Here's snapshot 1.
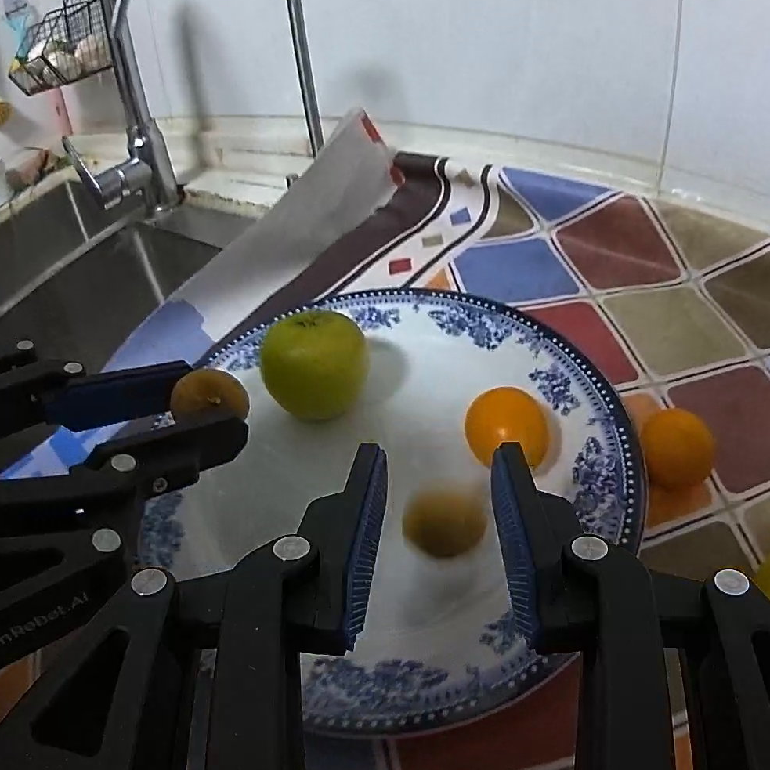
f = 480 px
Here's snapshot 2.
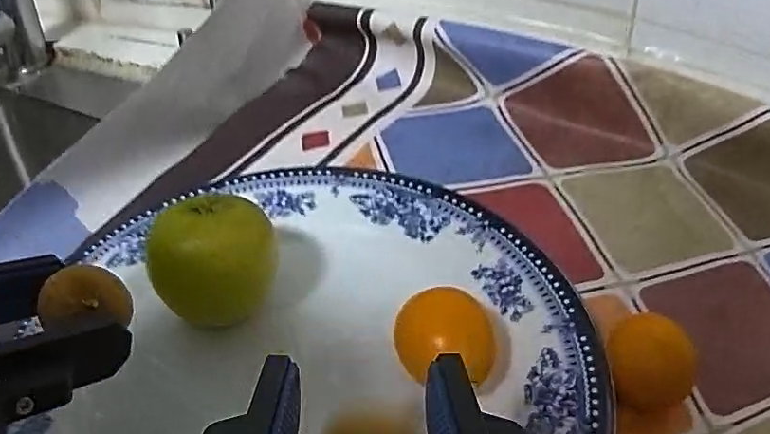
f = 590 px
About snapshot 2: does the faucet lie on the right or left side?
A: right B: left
B
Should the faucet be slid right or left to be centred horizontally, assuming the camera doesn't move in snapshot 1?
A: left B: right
B
